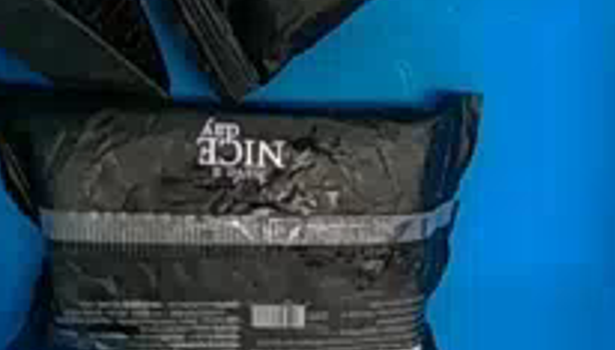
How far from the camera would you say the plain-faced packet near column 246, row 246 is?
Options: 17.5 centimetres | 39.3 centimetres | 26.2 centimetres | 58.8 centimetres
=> 17.5 centimetres
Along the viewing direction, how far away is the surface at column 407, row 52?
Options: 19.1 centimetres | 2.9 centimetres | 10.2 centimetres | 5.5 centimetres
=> 19.1 centimetres
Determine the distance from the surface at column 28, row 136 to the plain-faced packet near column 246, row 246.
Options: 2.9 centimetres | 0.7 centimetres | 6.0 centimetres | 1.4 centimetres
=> 6.0 centimetres
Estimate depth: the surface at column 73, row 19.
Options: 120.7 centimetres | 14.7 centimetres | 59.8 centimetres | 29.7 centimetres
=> 14.7 centimetres
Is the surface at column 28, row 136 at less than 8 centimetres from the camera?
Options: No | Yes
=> No
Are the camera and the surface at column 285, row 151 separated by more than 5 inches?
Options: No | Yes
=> Yes
